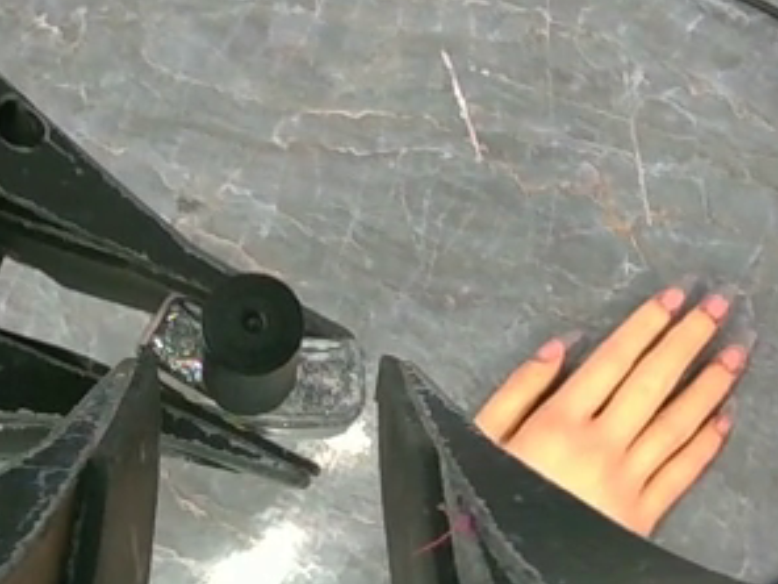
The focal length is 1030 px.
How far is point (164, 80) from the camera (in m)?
0.589
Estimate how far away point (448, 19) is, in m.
0.559
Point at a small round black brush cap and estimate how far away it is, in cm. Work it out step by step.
Location: (253, 316)
Edges: (203, 344), (300, 344)
Span in pixels = 300 - 203 = 97 px
Real span ≈ 1.4 cm
Depth = focal length · real span / span in pixels = 1030 · 1.4 / 97 = 14.9 cm
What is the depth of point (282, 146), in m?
0.557
